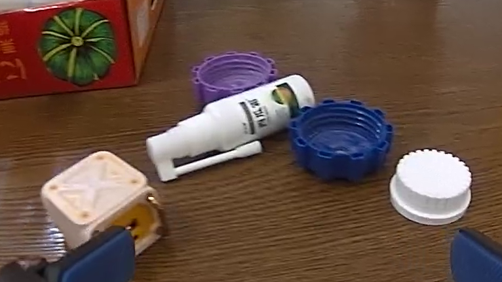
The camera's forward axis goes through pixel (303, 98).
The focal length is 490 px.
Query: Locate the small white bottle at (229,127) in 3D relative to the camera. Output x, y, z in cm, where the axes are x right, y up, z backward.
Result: (-3.5, -0.6, -25.5)
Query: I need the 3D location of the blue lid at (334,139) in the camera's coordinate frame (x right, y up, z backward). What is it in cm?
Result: (2.1, -1.2, -25.8)
